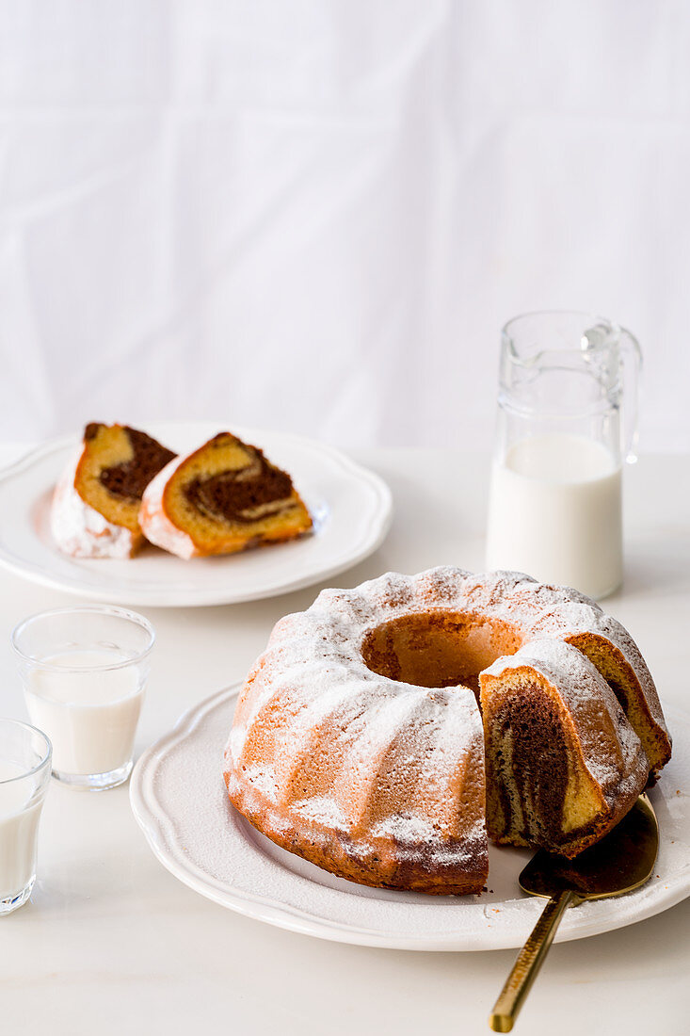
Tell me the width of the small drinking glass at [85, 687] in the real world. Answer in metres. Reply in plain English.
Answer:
The small drinking glass at [85, 687] has a width of 0.063 metres.
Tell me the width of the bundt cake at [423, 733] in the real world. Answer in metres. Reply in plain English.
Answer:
The bundt cake at [423, 733] has a width of 0.207 metres.
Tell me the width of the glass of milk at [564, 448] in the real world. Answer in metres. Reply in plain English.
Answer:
The glass of milk at [564, 448] has a width of 0.089 metres.
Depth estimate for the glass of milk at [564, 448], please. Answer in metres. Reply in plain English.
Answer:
The range from the camera to the glass of milk at [564, 448] is 1.244 metres.
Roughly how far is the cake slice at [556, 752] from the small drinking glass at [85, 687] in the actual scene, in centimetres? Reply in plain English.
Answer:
The cake slice at [556, 752] and the small drinking glass at [85, 687] are 25.5 centimetres apart.
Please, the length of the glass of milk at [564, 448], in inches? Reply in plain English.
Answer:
The longest side of the glass of milk at [564, 448] is approximately 7.0 inches.
